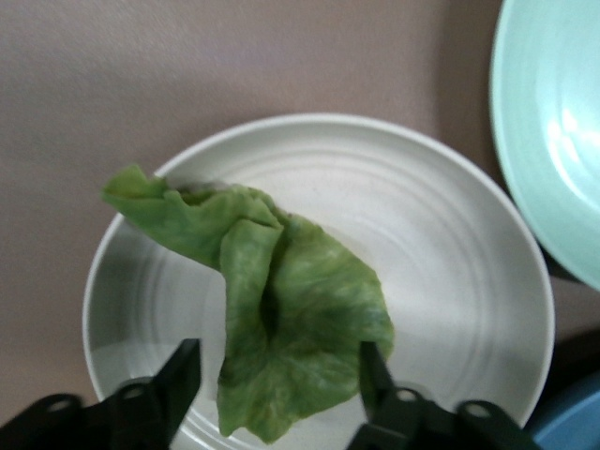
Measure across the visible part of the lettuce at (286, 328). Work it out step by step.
True size: about 11.2 cm
Opposite edges: (215, 186), (326, 409)
Size in pixels = sqrt((326 - 215)^2 + (409 - 186)^2) = 249 px
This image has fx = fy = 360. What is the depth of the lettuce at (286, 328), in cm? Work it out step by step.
Distance from the camera = focal length * true size / size in pixels = 360 * 11.2 / 249 = 16.2 cm
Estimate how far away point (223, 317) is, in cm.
16.6
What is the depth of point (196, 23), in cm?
14.1
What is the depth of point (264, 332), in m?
0.153
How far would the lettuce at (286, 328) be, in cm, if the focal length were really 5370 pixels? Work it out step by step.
Distance from the camera = focal length * true size / size in pixels = 5370 * 11.2 / 249 = 241.5 cm
